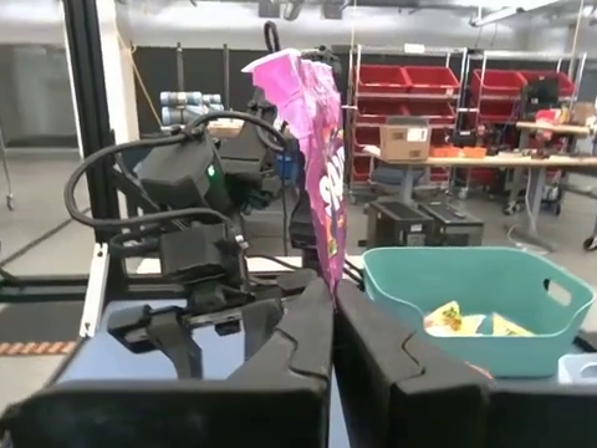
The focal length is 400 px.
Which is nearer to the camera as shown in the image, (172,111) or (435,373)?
(435,373)

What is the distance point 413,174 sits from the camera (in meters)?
3.294

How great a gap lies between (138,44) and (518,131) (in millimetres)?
4085

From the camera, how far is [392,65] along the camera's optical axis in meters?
4.227

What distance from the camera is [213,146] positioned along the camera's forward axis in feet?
1.173

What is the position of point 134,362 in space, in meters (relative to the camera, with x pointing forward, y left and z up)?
(0.536, 0.219, -0.185)

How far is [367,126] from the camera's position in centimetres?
422.0

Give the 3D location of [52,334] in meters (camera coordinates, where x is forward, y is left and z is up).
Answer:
(2.027, 1.250, -0.559)

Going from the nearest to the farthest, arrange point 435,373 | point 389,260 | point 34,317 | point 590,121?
point 435,373, point 389,260, point 34,317, point 590,121

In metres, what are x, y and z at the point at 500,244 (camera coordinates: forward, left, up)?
(3.223, -1.600, -0.162)

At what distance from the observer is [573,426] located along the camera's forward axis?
3.7 cm

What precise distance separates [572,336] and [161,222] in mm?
496

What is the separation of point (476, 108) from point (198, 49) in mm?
2999

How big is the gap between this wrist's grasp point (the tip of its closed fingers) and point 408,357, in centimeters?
4.4

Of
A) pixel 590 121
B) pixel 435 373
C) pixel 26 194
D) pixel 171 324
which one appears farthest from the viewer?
pixel 26 194

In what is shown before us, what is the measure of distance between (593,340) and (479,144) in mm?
2935

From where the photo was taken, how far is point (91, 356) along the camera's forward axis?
1.794ft

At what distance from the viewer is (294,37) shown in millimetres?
4589

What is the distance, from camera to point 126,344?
345 millimetres

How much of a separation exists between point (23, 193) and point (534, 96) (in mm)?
5286

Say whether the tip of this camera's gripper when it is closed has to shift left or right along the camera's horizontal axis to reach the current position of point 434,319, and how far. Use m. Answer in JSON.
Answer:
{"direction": "right", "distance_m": 0.188}

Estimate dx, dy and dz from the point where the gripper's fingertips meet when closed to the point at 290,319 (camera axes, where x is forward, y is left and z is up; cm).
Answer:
(-2.9, 1.1, 0.0)

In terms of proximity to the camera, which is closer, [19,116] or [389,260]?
[389,260]

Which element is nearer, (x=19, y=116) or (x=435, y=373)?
(x=435, y=373)

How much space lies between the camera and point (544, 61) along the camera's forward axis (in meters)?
4.389

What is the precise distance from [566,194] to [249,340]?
16.051 ft

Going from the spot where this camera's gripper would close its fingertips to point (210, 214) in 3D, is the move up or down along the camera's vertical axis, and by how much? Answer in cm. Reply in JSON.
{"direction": "up", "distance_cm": 2.7}
